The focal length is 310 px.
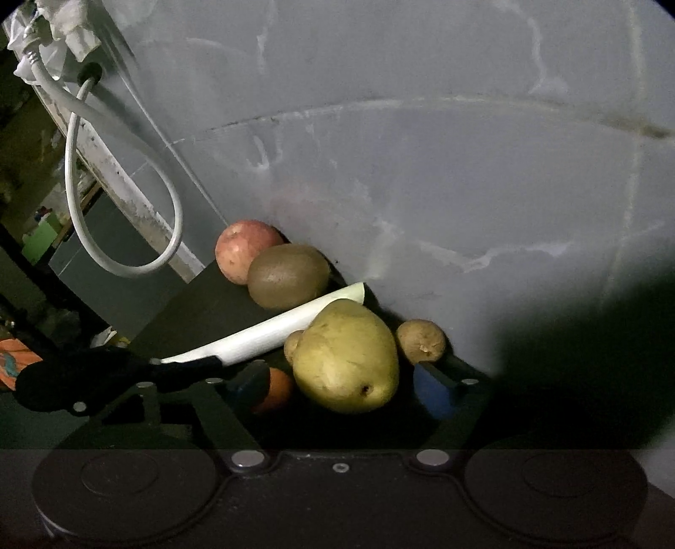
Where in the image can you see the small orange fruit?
[276, 389]

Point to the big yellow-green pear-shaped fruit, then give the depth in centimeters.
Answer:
[346, 357], 12.3 centimeters

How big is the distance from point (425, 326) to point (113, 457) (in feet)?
0.514

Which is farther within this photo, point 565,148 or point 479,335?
point 479,335

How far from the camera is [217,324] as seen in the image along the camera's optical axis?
0.934 ft

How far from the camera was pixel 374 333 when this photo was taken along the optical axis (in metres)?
0.134

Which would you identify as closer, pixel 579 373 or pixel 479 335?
pixel 579 373

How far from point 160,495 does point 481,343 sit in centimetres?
14.7

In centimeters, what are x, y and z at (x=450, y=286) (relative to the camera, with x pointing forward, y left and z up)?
(13.4, -4.8, 0.1)

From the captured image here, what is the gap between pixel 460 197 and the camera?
9.0 cm

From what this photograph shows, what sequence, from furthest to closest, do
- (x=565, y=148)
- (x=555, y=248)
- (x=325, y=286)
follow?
(x=325, y=286) > (x=555, y=248) > (x=565, y=148)

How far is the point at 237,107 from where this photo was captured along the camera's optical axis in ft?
0.513

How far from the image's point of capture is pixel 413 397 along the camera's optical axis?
0.170m

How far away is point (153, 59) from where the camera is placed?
19.4cm

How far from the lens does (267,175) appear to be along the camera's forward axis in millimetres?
206

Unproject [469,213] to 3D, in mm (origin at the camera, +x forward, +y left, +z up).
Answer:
(92, -40, 24)

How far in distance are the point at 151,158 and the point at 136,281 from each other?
606mm

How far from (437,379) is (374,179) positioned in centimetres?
8.1

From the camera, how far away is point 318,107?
0.107 metres
